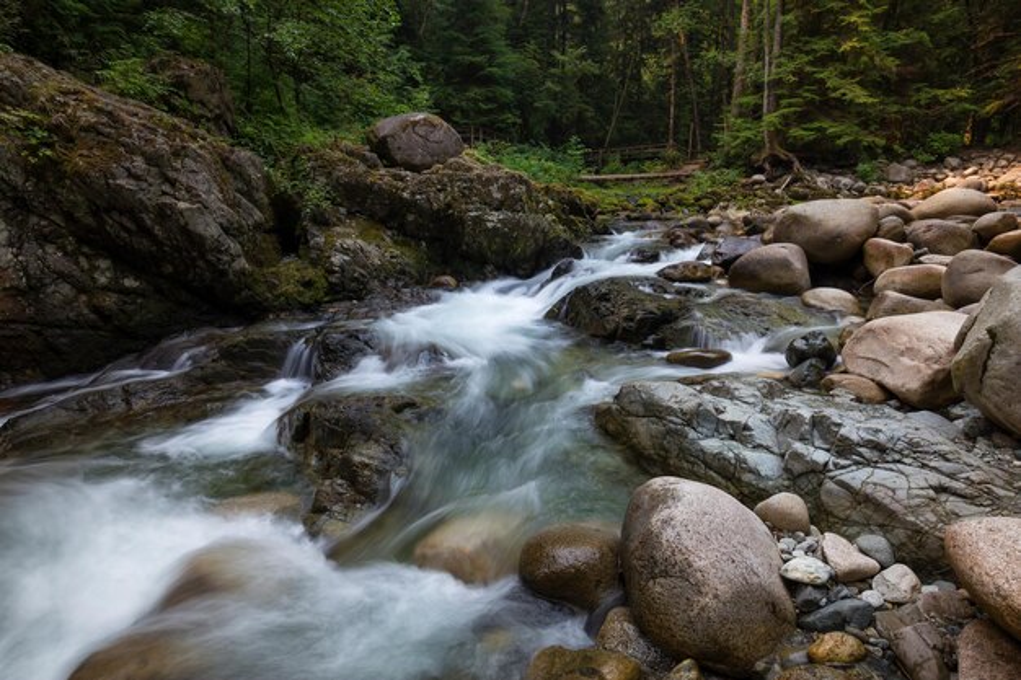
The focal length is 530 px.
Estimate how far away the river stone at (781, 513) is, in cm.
330.1
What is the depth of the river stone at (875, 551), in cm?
306.1
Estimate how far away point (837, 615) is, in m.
2.664
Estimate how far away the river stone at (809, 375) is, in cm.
503.1
